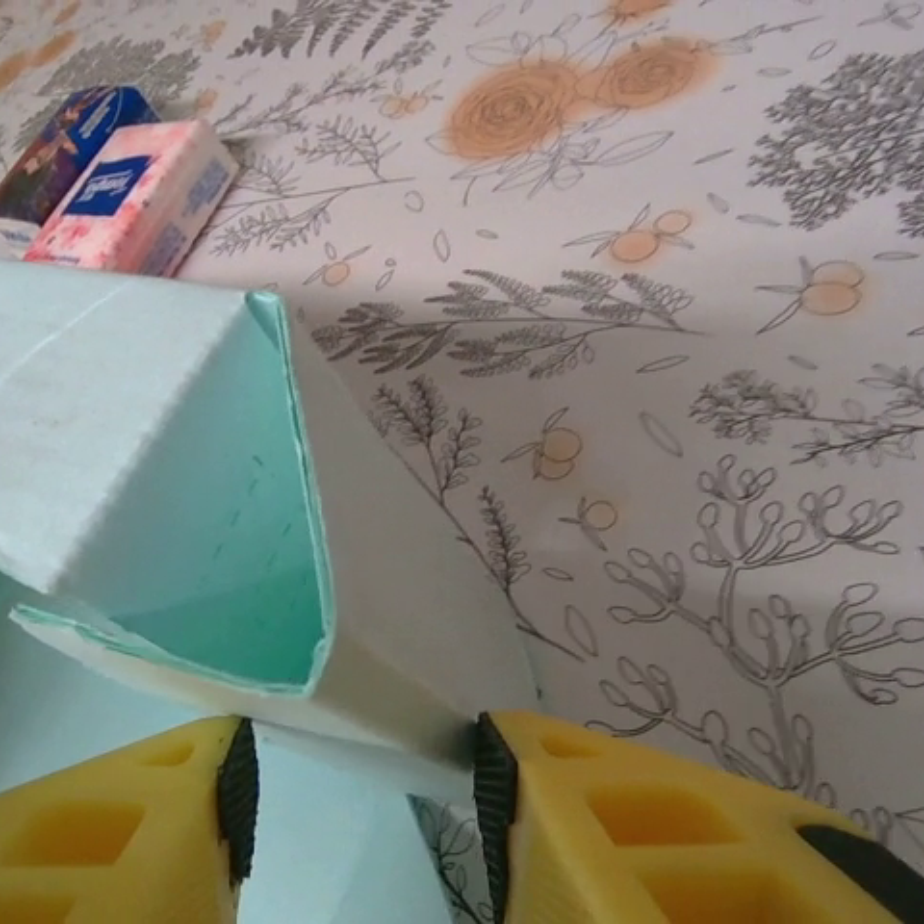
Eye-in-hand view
Gust hitting the small colourful packet located at (93, 114) on its outward-facing side: would it move right or left in the photo?
=> Right
On which side of the small colourful packet located at (93, 114), left or right as the camera sees it, should a brace go so it doesn't tip when the gripper pulls it sideways?
=> Right
